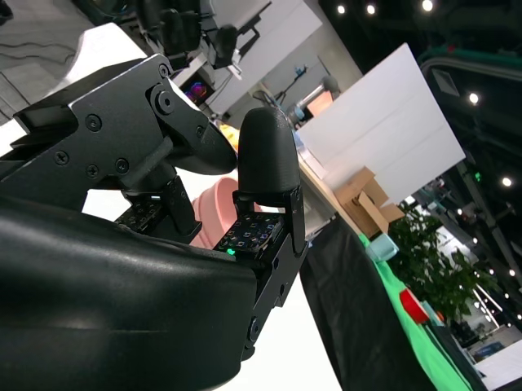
the cardboard box width across = 0.4 meters
